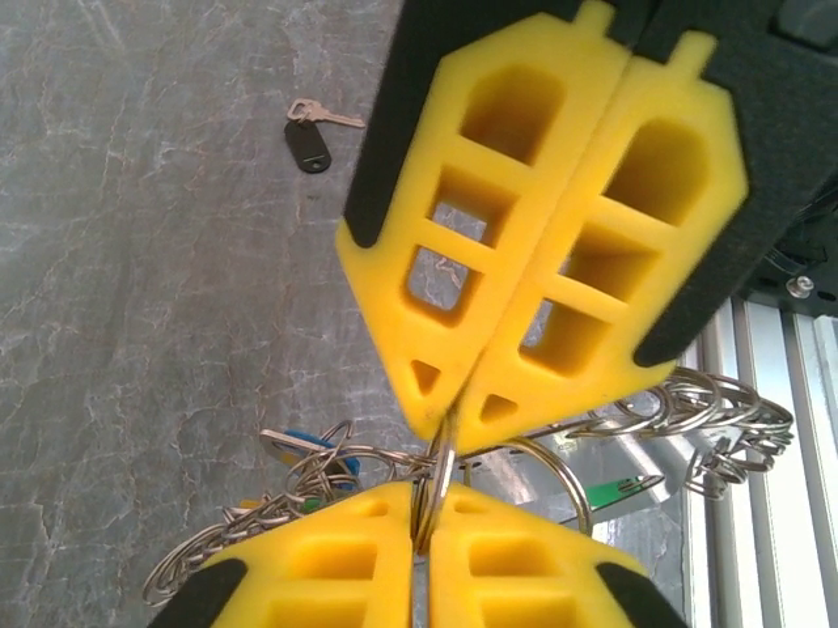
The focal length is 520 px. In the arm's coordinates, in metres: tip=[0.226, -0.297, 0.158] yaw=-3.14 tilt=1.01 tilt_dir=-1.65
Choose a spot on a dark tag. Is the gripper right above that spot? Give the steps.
Dark tag: pixel (310, 136)
Going straight down, the gripper lands at: (381, 577)
Error right in the picture ≈ -0.057 m
Error up in the picture ≈ 0.262 m
Picture right, in the arm's axes = (cos(yaw), sin(yaw)) = (cos(-3.14), sin(-3.14)) = (-1.000, -0.002)
Picture up, in the arm's axes = (-sin(yaw), cos(yaw)) = (0.002, -1.000)
Move = error right * picture right + error up * picture up = -0.057 * (-1.000, -0.002) + 0.262 * (0.002, -1.000) = (0.058, -0.262) m
Target = tip + move = (0.226, -0.297) + (0.058, -0.262) = (0.284, -0.559) m
Length of the move = sqrt(0.058^2 + (-0.262)^2) = 0.268 m
Lined up (within 0.02 m)? 0.268 >= 0.02, so no
